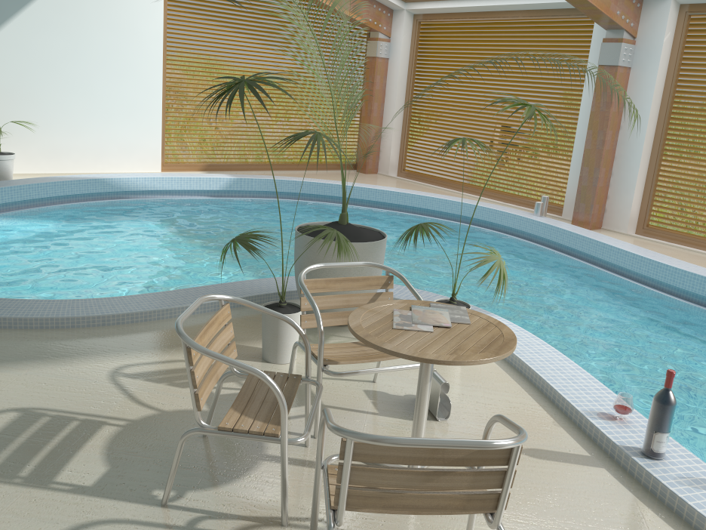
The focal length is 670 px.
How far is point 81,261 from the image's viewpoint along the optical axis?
6.62 m

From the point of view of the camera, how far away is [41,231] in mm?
7619

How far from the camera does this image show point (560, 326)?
5976mm

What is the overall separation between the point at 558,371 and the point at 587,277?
3.96 m

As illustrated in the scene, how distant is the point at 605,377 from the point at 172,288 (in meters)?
3.73

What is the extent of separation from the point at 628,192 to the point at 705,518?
699 cm

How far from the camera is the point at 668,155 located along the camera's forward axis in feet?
29.7

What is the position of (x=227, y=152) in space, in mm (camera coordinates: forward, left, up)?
(18317, 3447, 3075)

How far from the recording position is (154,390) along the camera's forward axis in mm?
3573

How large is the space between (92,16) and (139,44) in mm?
757

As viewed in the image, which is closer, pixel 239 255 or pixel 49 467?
pixel 49 467

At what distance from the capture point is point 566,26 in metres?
10.1

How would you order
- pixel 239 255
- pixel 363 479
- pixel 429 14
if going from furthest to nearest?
pixel 429 14 → pixel 239 255 → pixel 363 479

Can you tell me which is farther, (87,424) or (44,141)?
(44,141)

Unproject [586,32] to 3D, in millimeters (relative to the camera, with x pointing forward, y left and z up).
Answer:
(9863, -3454, 3432)

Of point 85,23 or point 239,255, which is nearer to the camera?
point 239,255

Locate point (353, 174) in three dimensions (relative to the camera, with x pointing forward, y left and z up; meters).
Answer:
(12.85, -0.01, 1.75)

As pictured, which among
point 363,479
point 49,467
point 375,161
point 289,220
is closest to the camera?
point 363,479

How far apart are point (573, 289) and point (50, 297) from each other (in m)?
5.15

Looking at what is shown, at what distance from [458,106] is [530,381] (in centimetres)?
864

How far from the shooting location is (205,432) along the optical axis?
2.55m

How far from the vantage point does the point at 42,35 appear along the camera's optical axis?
926 cm

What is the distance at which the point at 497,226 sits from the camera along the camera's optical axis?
9.95m
